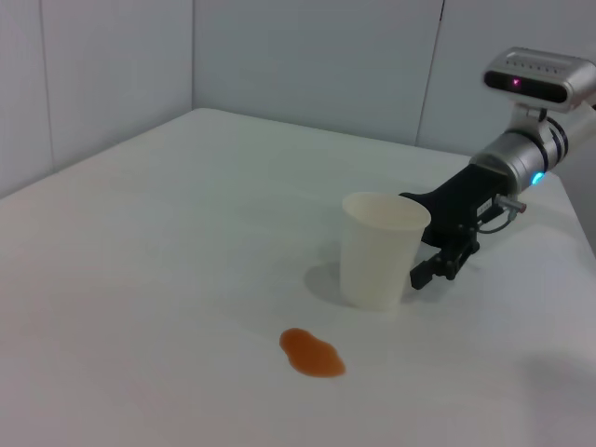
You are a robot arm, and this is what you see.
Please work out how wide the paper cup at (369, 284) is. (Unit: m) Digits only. 0.057
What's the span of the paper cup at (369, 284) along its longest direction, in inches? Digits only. 3.7
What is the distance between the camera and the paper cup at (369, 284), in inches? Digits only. 17.7
